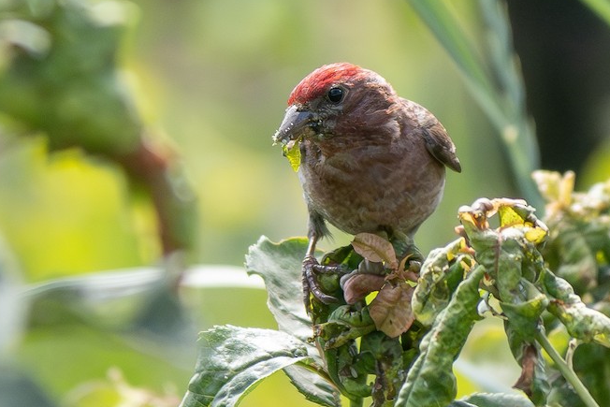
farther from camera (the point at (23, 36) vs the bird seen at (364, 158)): point at (23, 36)
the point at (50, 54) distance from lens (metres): 0.674
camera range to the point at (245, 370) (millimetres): 444
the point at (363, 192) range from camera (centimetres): 49.1
